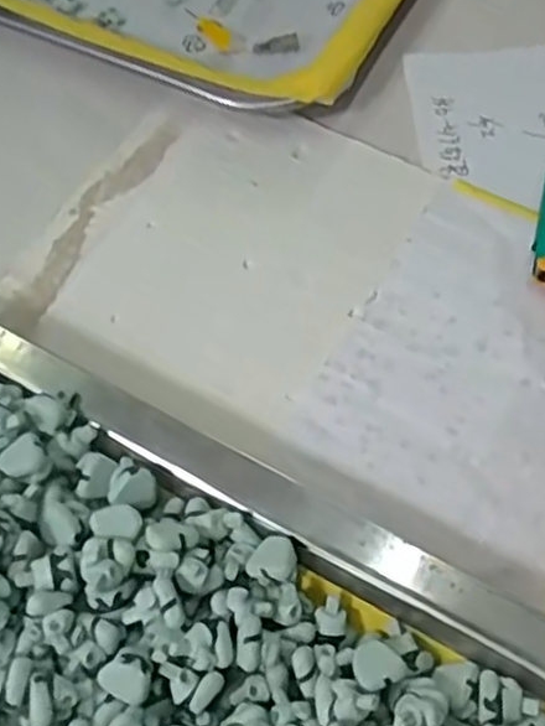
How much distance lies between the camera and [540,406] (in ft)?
0.801

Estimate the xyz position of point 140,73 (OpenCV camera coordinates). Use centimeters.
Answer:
(-4.7, -10.5, 30.9)

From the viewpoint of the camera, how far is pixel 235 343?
0.264 metres

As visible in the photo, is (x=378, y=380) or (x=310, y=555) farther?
(x=378, y=380)

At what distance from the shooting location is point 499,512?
0.232 m

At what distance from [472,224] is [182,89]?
114mm

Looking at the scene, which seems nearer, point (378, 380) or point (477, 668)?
point (477, 668)

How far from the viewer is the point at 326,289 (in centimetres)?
27.1

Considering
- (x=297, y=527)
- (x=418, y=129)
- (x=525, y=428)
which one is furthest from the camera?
(x=418, y=129)

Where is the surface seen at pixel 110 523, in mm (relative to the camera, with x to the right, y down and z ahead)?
(-40, 40, 211)

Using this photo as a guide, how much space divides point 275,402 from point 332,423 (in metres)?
0.019

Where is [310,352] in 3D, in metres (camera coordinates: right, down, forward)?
(0.012, -0.003, 0.259)

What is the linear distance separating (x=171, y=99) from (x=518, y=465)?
0.582 feet

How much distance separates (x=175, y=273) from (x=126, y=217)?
2.9 cm

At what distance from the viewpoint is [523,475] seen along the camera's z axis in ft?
0.774

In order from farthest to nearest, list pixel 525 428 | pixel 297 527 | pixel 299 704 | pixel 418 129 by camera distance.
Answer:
pixel 418 129 > pixel 525 428 > pixel 297 527 > pixel 299 704

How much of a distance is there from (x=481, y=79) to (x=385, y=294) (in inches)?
4.24

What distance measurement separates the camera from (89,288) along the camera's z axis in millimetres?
277

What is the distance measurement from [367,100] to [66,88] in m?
0.111

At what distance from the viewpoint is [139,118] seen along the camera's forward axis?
307 mm

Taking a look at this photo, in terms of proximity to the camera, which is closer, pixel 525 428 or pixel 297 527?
pixel 297 527

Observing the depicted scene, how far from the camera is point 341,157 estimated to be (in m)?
0.300

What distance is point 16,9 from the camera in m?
0.329
